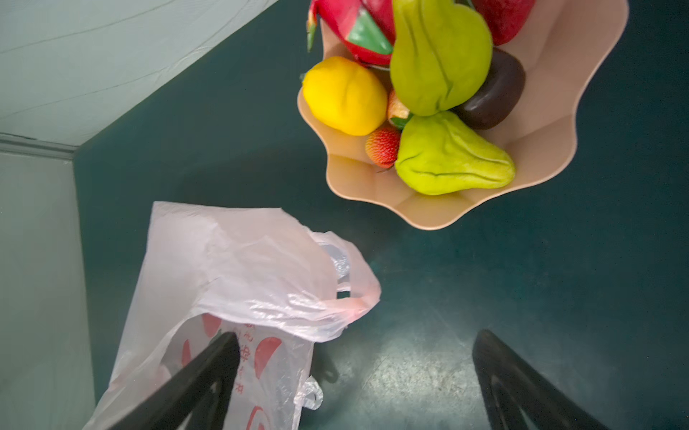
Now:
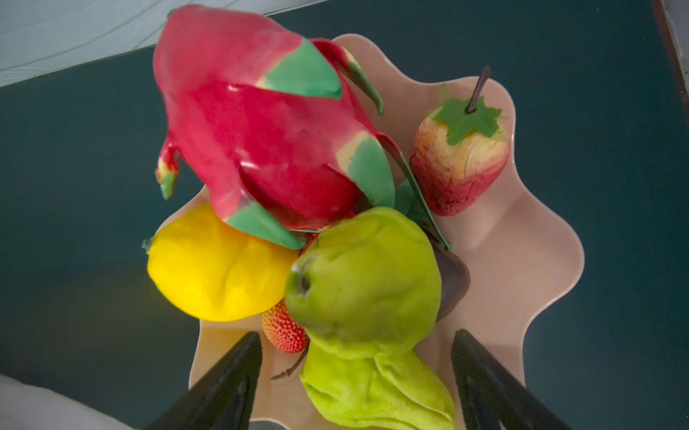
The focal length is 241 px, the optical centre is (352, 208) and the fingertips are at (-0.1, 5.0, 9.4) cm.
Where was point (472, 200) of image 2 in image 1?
[525, 16]
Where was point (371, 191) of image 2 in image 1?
out of view
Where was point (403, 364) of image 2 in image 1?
[470, 136]
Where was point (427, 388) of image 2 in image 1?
[489, 149]
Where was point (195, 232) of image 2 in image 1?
[328, 65]
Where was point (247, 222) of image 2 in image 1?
[360, 32]
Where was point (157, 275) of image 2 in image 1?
[309, 92]
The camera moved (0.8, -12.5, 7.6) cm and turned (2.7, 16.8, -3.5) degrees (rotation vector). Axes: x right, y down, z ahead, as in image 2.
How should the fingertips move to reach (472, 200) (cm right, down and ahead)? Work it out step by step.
Match in image 1: (525, 16)
Lens distortion: small, but non-square pixels can throw off triangulation
Depth: about 13.9 cm
Right of the camera = (x - centre x) * depth / focal length = (472 - 352) * 13.9 / 241 = 6.9 cm
Down from the camera = (y - centre y) * depth / focal length = (200 - 208) * 13.9 / 241 = -0.5 cm
Offset = (right, down, depth) - fingertips = (6.9, -0.5, 13.9) - (-0.1, 5.0, 9.4) = (7.0, -5.5, 4.5) cm
Would closing now pinch that exact spot? no
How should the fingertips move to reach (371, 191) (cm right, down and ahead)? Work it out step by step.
Match in image 1: out of view, so can't triangulate
Depth: about 11.4 cm
Right of the camera = (x - centre x) * depth / focal length = (371 - 352) * 11.4 / 241 = 0.9 cm
Down from the camera = (y - centre y) * depth / focal length = (191 - 208) * 11.4 / 241 = -0.8 cm
Offset = (right, down, depth) - fingertips = (0.9, -0.8, 11.4) - (-0.1, 5.0, 9.4) = (1.0, -5.8, 2.0) cm
Would closing now pinch that exact spot? no
